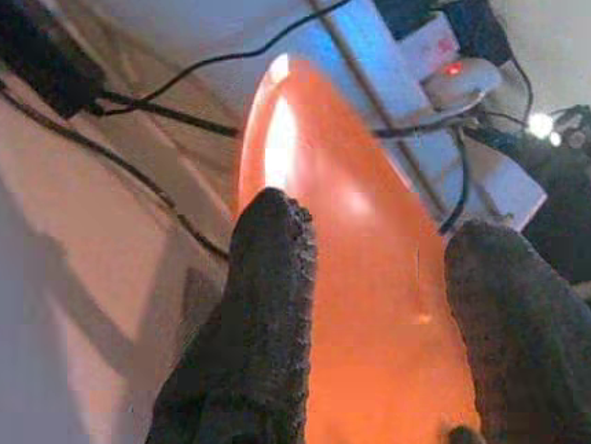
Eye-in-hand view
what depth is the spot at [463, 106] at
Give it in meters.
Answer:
I'd estimate 0.462 meters.
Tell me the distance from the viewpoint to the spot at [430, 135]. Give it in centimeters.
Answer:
Roughly 47.7 centimeters from the viewpoint.
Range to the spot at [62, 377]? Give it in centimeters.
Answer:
Close to 24.3 centimeters.
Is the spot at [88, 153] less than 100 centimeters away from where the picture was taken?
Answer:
Yes
